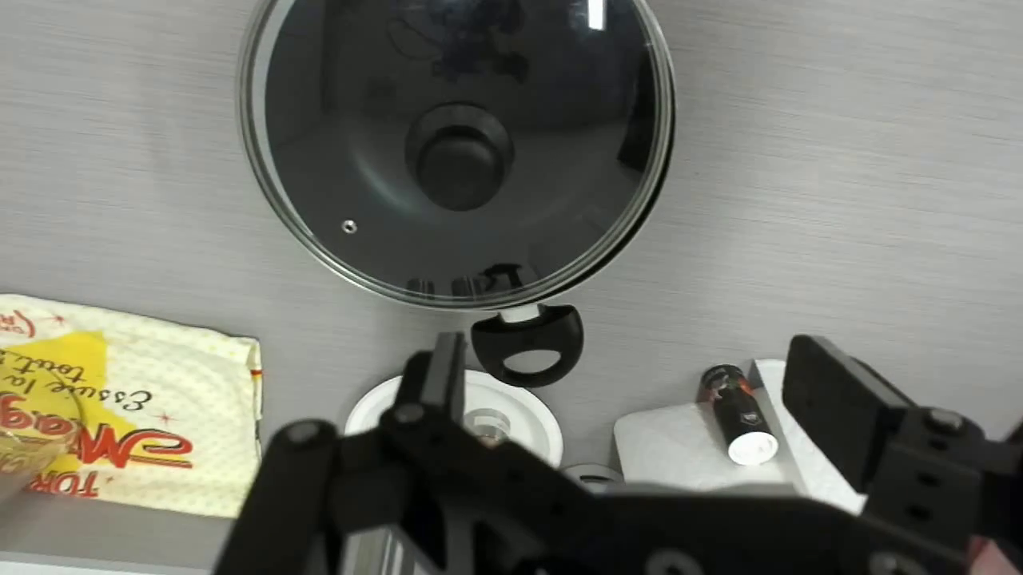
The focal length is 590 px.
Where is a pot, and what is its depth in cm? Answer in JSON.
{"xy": [567, 340], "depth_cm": 41.1}
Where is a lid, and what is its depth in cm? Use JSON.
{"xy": [359, 159], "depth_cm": 43.6}
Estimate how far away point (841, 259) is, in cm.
51.4
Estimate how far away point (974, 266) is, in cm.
51.5
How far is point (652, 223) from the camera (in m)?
0.498
